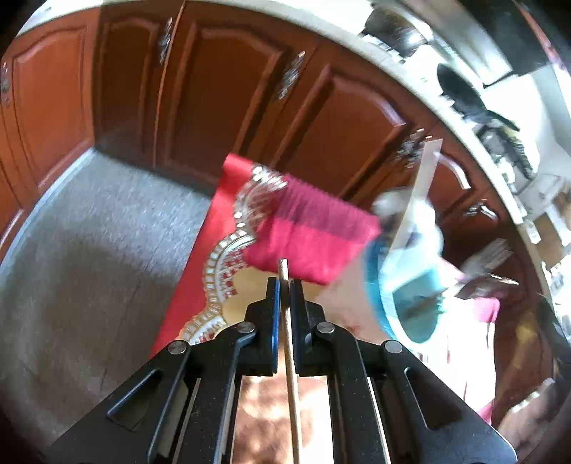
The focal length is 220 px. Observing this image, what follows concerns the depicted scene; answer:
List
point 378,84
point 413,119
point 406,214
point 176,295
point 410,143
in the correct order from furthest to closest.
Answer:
point 410,143, point 413,119, point 378,84, point 176,295, point 406,214

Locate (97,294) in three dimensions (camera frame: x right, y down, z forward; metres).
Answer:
(-0.618, 0.204, 0.522)

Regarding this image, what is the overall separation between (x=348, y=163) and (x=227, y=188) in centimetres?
51.0

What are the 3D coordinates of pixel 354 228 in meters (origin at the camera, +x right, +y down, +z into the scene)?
(0.098, -0.007, 0.289)

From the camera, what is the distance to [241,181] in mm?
269

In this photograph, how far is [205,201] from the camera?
35.52 inches

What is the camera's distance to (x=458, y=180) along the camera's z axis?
59.1cm

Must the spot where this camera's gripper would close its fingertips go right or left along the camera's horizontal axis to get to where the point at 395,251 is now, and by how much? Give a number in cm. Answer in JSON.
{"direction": "right", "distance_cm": 7.9}

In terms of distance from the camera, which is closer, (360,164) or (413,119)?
(413,119)

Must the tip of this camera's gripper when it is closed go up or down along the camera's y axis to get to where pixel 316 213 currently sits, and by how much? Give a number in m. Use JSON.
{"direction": "up", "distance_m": 0.060}

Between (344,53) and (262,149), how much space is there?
0.401 metres

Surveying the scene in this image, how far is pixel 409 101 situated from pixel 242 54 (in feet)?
1.565

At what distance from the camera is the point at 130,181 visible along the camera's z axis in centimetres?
78.7

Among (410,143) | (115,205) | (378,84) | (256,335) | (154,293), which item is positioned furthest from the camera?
(115,205)

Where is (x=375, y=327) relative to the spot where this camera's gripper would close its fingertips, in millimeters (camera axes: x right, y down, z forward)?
(68, 33, 8)

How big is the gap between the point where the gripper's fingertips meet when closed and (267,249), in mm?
138

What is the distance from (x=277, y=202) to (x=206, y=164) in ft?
1.964

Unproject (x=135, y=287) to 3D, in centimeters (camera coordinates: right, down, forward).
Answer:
(-49.5, 18.4, 60.5)

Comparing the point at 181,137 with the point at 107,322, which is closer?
the point at 107,322

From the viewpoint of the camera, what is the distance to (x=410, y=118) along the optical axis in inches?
19.44

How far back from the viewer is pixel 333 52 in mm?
406

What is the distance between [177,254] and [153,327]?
27.9 cm

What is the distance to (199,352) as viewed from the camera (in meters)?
0.067

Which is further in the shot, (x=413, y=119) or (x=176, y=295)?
(x=413, y=119)

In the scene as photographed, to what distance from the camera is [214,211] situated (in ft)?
0.896

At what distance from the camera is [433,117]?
465mm

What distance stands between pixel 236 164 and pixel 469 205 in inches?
35.77
